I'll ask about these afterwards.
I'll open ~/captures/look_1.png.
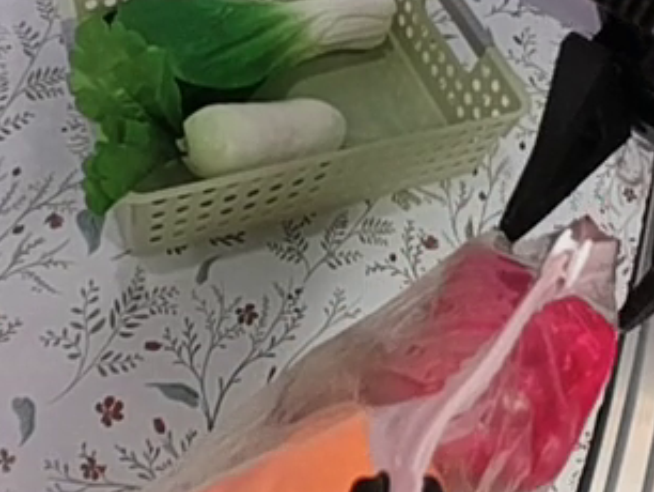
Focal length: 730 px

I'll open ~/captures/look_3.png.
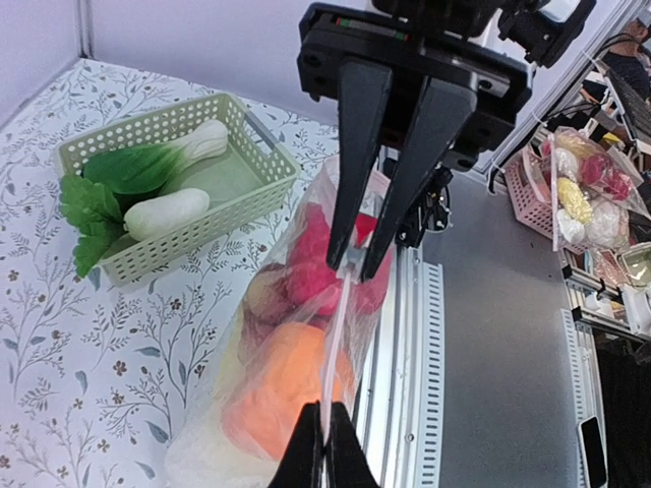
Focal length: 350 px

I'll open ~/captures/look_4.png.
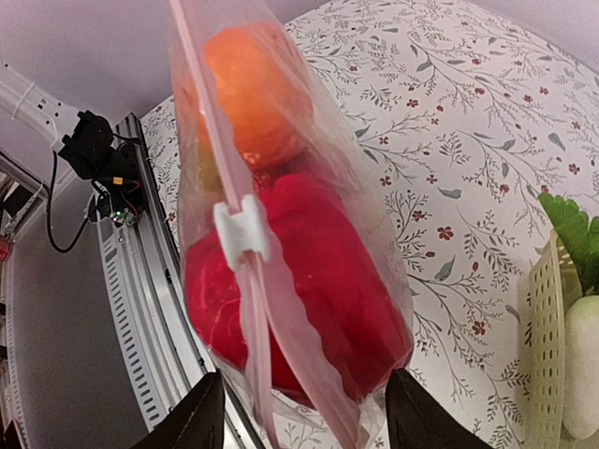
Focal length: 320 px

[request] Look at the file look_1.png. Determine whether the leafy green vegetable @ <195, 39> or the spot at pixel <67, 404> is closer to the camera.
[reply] spot at pixel <67, 404>
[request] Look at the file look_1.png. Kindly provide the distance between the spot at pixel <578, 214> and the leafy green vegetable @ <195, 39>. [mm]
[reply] 323
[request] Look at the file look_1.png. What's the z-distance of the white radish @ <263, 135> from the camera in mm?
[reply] 445
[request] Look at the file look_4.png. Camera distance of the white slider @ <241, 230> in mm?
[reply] 71
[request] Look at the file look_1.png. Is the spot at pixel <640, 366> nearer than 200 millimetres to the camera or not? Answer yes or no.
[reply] No
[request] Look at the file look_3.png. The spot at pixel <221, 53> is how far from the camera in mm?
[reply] 630
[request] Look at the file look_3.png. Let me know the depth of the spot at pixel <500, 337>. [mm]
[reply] 520
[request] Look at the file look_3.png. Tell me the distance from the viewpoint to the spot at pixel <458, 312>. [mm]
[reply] 519
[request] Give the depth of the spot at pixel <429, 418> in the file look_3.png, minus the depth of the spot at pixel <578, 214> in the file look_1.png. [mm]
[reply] -149
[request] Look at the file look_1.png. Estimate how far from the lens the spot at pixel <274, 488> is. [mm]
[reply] 155
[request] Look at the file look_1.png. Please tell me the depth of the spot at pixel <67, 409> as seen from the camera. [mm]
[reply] 395
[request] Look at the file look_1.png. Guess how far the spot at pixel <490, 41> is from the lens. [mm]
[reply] 508
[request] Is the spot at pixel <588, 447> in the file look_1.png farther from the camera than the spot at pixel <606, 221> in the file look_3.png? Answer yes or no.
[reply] No
